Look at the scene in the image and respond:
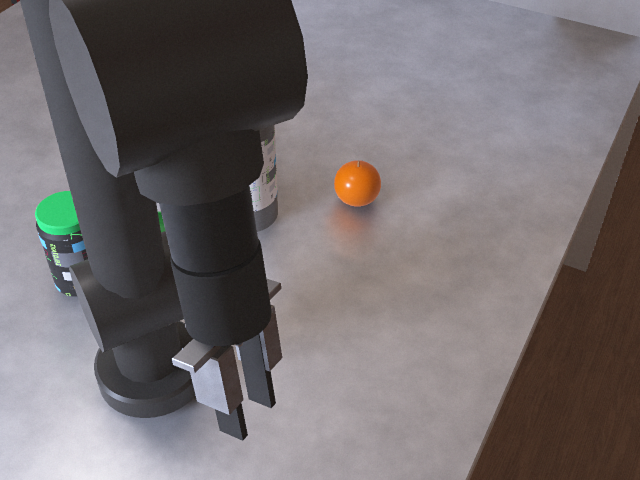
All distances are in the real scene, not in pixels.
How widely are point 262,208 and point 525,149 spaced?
45.2 centimetres

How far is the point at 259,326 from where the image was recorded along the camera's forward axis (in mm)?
529

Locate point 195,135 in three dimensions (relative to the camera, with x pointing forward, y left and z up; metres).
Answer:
(0.427, 0.065, 0.054)

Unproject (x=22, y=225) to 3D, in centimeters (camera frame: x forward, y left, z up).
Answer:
(118.0, 42.8, 2.1)

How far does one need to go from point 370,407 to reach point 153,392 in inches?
9.90

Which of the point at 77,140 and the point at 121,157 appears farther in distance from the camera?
the point at 77,140

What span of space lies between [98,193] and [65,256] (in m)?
0.323

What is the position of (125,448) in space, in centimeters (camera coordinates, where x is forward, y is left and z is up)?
(92.1, 21.9, -23.4)

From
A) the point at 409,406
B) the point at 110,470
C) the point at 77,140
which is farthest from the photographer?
the point at 409,406

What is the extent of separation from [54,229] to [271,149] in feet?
0.975

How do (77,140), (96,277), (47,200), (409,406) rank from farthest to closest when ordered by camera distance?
(47,200) → (409,406) → (96,277) → (77,140)

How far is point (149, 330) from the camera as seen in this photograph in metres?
0.871

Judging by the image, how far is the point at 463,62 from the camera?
1.492 m

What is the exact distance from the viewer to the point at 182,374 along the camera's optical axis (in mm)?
952

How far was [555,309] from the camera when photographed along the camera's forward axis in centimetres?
189.9

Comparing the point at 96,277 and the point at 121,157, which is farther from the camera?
the point at 96,277

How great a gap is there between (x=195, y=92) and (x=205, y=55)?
19 mm

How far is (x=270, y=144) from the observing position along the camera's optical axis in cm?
108.8

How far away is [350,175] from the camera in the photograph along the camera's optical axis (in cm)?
117.1

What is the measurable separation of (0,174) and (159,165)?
912 mm

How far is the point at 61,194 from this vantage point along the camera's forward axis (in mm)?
1034

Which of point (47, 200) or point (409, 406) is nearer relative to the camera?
point (409, 406)

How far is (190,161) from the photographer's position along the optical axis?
441mm
